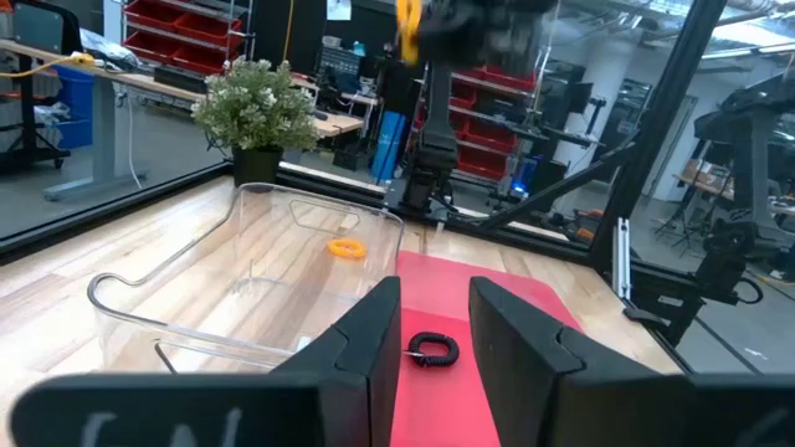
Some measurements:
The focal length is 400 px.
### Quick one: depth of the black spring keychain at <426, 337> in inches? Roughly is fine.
16 inches

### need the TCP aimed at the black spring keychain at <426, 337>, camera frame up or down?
Down

